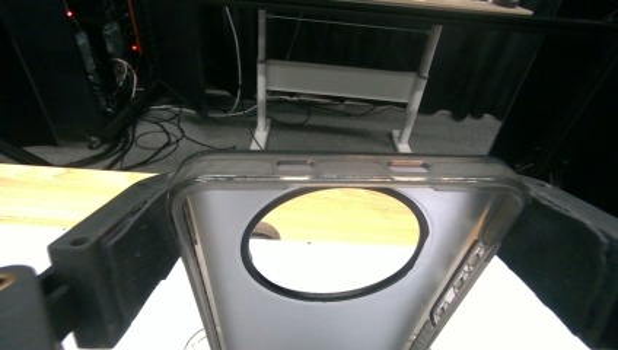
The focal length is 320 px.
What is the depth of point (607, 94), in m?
0.887
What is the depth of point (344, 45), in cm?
156.2
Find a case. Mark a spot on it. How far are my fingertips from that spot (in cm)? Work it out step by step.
Where the fingertips would meet: at (332, 193), depth ~ 11.2 cm
Case: at (462, 193), depth ~ 6.8 cm
Forward = object depth - fingertip depth = 6.8 - 11.2 = -4.4 cm
Right of the fingertips ~ 2.5 cm
Down from the fingertips ~ -0.3 cm
Straight-line distance = sqrt(forward**2 + right**2 + down**2) = sqrt((-4.4)**2 + 2.5**2 + (-0.3)**2) = 5.1 cm
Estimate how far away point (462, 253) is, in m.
0.080
